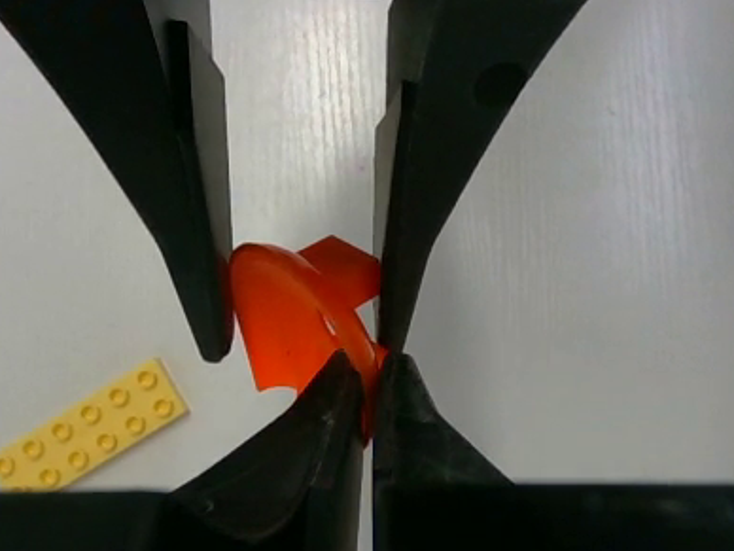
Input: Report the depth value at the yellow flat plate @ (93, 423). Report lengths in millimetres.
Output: about 370 millimetres
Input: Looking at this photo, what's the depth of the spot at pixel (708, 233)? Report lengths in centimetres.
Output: about 38.2 centimetres
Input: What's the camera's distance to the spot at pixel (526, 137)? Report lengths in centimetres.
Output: about 39.1 centimetres
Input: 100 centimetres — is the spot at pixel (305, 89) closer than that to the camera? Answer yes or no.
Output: yes
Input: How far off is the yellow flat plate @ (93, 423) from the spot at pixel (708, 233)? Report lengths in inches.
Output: about 13.0 inches
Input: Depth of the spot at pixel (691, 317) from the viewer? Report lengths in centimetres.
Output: about 37.7 centimetres
